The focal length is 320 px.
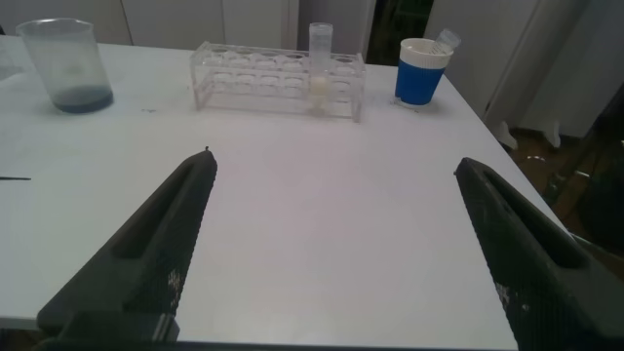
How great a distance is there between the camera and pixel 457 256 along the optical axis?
0.925 feet

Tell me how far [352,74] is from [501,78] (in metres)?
1.330

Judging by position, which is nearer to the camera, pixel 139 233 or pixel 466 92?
pixel 139 233

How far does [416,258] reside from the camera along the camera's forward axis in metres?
0.278

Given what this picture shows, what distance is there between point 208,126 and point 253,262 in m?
0.232

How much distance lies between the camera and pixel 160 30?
1306 millimetres

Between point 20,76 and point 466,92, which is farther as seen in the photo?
point 466,92

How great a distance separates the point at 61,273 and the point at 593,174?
1780 mm

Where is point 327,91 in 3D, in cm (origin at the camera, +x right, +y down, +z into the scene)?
(2.4, -12.2, 44.2)

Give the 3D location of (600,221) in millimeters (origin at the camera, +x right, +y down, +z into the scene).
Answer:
(1153, 171, 1243)

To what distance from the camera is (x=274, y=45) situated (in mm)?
1086

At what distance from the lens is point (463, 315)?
24.0 centimetres

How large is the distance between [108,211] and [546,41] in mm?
1840

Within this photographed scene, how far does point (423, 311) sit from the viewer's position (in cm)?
24.0

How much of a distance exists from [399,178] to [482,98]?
56.07 inches

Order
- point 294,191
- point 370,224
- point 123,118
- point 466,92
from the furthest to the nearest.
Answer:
point 466,92, point 123,118, point 294,191, point 370,224

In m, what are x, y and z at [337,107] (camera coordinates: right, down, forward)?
(0.043, -0.108, 0.484)

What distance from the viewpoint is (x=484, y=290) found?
0.845 ft

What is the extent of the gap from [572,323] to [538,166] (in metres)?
1.885

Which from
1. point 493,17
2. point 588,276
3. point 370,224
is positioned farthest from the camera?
point 493,17

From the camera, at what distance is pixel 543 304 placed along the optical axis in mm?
70

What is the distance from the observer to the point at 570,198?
1.425m

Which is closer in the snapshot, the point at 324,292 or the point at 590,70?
the point at 324,292
